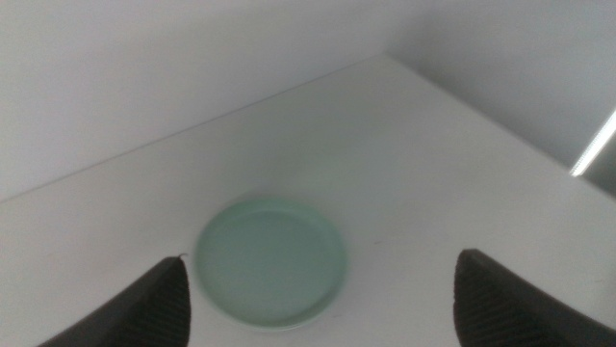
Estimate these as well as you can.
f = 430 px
Width of the green bowl please. 7.5 in.
What depth does the camera see the green bowl at? 21.9 in.
